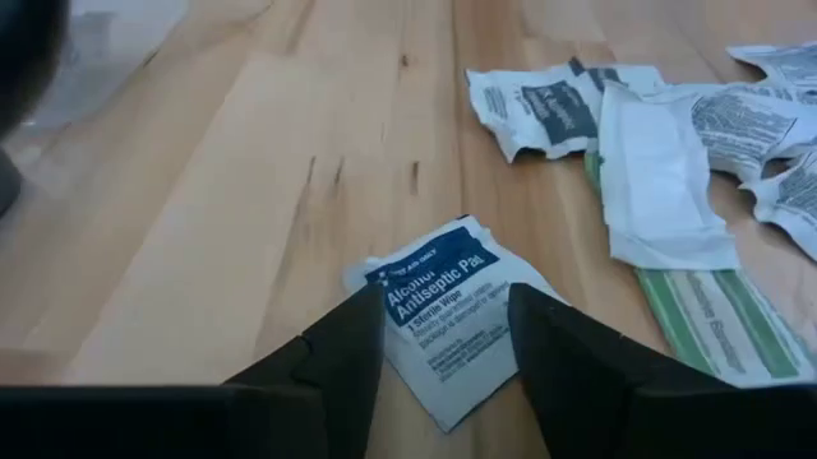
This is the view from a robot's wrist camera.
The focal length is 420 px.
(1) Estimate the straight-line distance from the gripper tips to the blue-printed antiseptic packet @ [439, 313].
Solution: ~0.5 centimeters.
